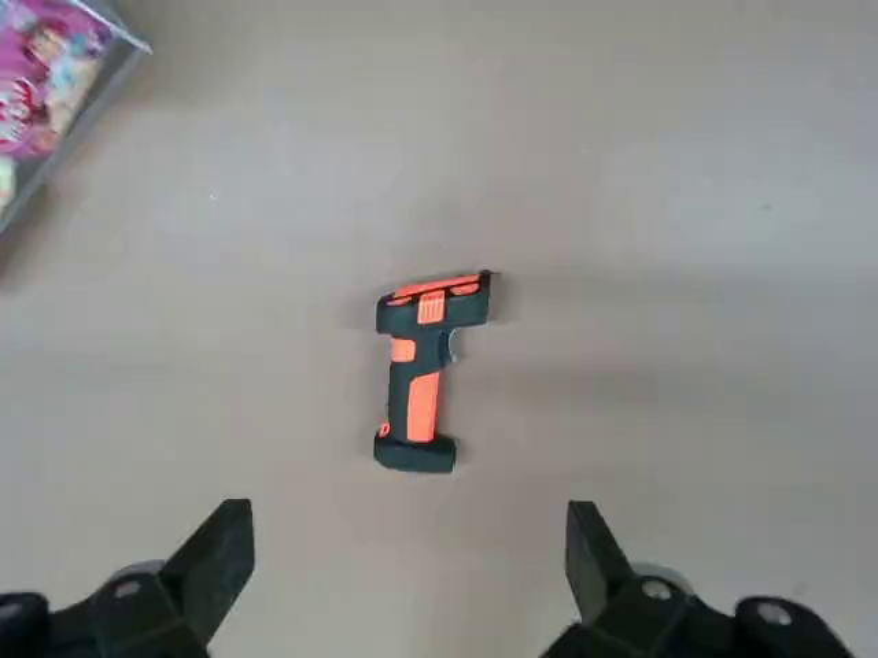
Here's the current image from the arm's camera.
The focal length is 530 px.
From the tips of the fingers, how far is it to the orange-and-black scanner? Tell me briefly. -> Close to 31.9 cm.
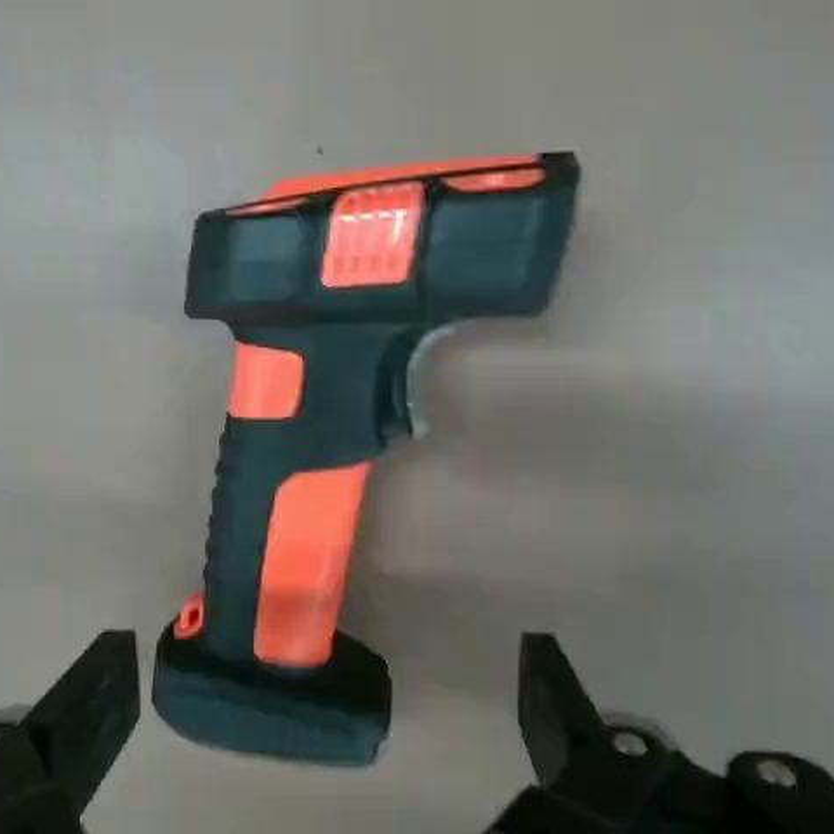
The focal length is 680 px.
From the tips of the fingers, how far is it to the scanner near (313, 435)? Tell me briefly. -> Close to 5.3 cm.
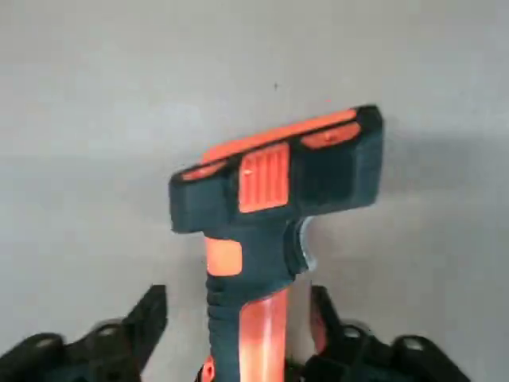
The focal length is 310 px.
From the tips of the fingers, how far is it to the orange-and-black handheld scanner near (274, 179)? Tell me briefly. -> Close to 6.5 cm.
